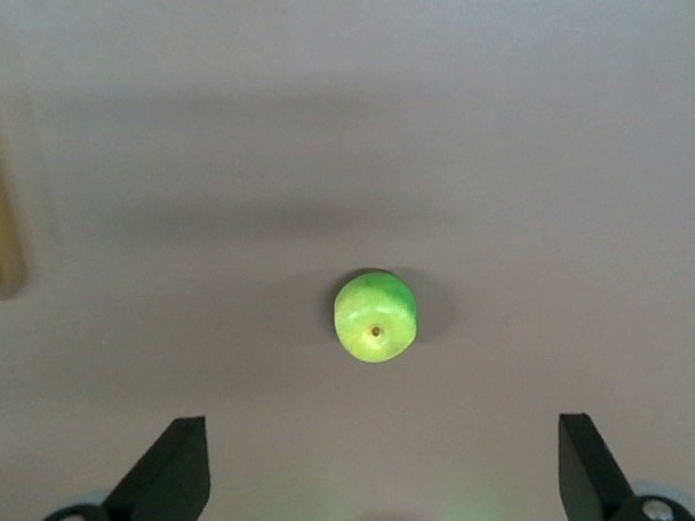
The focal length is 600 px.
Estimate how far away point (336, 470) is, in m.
0.668
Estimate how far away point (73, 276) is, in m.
0.593
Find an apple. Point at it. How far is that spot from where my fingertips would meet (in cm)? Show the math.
Where the fingertips would meet: at (383, 426), depth ≈ 16.4 cm
Apple: at (376, 302), depth ≈ 53.7 cm
Ahead = object depth - fingertip depth = 53.7 - 16.4 = 37.3 cm
Right of the fingertips ≈ -3.0 cm
Down from the fingertips ≈ 2.5 cm
Distance = sqrt(ahead^2 + right^2 + down^2) = sqrt(37.3^2 + (-3.0)^2 + 2.5^2) = 37.5 cm
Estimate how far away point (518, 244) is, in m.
0.587
